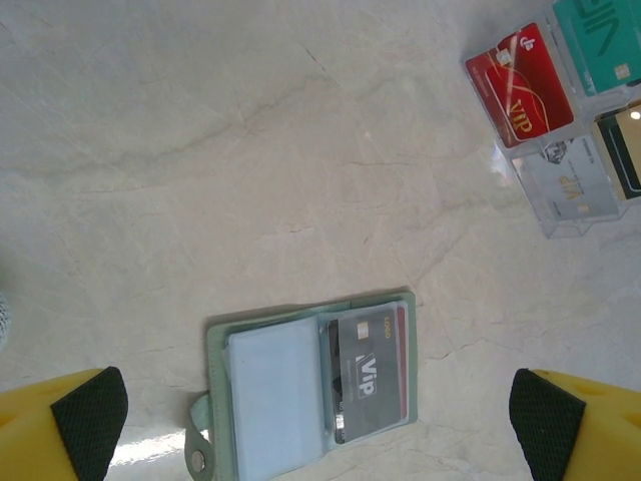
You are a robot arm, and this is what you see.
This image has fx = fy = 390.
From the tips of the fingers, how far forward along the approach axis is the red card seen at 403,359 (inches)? 6.1 in.
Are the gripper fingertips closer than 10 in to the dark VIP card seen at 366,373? Yes.
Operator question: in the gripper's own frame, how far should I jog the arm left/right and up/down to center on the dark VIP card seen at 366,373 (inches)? Right by 1.4 in and down by 5.1 in.
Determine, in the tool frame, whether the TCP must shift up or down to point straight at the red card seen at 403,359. Down.
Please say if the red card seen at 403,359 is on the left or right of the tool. Right.
